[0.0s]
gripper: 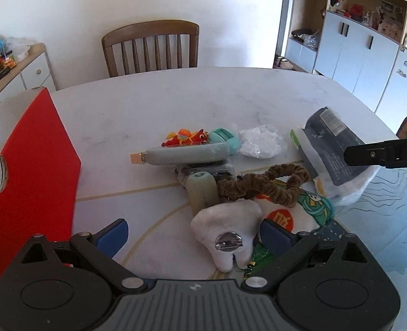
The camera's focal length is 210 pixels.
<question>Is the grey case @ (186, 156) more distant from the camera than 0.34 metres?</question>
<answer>no</answer>
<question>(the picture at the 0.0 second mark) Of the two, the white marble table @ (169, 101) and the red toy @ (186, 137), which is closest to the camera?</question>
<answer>That's the red toy.</answer>
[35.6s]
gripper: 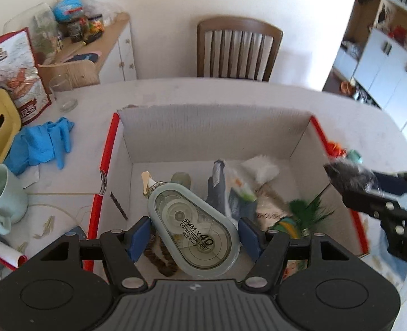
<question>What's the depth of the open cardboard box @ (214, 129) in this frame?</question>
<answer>The camera is 0.295 metres from the open cardboard box @ (214, 129).</answer>
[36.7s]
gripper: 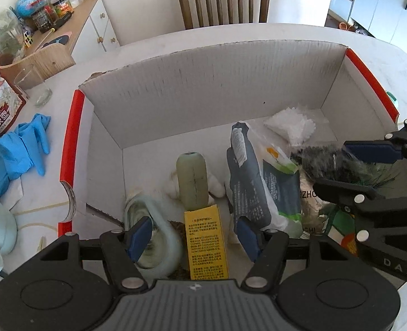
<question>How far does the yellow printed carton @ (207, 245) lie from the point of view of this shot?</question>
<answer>About 0.165 metres.</answer>
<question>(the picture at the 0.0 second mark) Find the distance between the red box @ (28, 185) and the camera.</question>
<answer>About 0.112 metres from the camera.</answer>
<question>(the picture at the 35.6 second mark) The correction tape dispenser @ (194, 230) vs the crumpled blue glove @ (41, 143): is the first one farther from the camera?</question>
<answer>no</answer>
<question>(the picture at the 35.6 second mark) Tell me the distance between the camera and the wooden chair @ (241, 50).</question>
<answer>About 1.010 metres.</answer>
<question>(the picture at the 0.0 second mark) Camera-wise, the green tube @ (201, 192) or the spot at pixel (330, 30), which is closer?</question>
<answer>That's the green tube @ (201, 192).</answer>
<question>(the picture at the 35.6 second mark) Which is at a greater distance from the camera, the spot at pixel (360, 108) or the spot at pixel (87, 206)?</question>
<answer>It would be the spot at pixel (360, 108).</answer>
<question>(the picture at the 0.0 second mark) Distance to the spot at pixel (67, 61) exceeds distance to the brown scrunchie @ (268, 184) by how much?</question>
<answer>By about 0.675 metres.</answer>
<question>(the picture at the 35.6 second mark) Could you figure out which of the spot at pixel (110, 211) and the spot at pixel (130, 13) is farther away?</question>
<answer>The spot at pixel (130, 13), it's more distant.</answer>
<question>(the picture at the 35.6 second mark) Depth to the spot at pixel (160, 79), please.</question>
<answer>I'd say 0.490 metres.</answer>
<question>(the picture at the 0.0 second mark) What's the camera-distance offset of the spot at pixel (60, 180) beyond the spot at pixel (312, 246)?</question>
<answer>My estimate is 0.088 metres.</answer>
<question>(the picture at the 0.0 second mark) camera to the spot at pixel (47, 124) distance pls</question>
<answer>Looks like 0.148 metres.</answer>
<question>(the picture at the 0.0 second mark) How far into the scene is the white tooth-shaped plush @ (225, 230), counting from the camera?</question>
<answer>Approximately 0.144 metres.</answer>
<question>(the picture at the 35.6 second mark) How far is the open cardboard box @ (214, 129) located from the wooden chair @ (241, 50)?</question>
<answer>Roughly 0.937 metres.</answer>
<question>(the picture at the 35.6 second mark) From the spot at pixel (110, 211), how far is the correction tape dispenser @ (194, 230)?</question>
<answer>Just about 0.112 metres.</answer>
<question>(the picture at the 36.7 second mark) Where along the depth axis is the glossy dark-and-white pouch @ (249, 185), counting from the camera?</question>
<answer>I'd estimate 0.146 metres.</answer>
